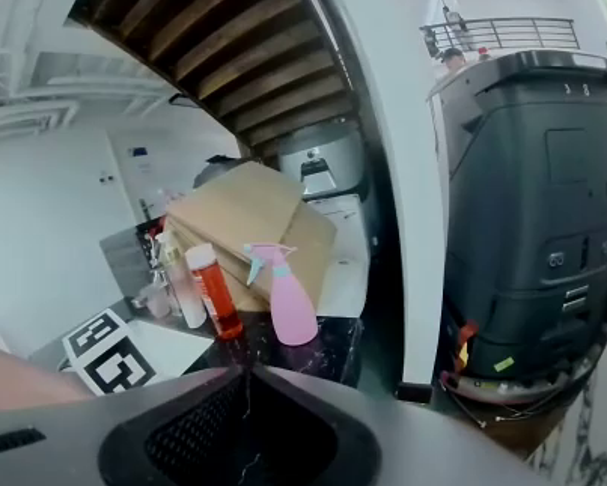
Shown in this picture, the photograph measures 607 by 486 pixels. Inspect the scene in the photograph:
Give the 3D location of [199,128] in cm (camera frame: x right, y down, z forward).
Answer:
(-163.5, -192.3, 323.7)

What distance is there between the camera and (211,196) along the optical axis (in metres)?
0.549

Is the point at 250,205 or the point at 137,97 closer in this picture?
the point at 250,205

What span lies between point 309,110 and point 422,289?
216.1cm

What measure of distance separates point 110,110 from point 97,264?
6.305 ft

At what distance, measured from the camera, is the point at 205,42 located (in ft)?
4.228

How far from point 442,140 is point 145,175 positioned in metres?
3.057

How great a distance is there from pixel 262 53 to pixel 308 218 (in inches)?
61.41

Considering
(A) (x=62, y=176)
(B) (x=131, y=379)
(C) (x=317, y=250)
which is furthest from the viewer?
(A) (x=62, y=176)

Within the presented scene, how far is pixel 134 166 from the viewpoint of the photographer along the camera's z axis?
2261mm

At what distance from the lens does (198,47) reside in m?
1.315

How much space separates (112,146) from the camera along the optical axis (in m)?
1.970

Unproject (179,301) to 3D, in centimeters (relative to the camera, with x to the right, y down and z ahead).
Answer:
(-31.1, 15.3, 50.9)

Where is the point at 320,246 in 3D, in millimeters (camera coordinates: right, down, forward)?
(56, 10, 766)

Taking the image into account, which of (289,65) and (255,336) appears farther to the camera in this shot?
(289,65)

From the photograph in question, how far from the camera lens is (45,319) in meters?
1.215

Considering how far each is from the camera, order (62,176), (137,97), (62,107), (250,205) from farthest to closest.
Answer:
(137,97), (62,176), (62,107), (250,205)

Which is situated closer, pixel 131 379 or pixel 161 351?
pixel 131 379

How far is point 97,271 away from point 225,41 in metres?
2.512

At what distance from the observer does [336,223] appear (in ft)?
3.387

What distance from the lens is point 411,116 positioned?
468 mm

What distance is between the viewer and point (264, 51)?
4.756 feet

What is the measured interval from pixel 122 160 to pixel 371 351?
123.06 inches
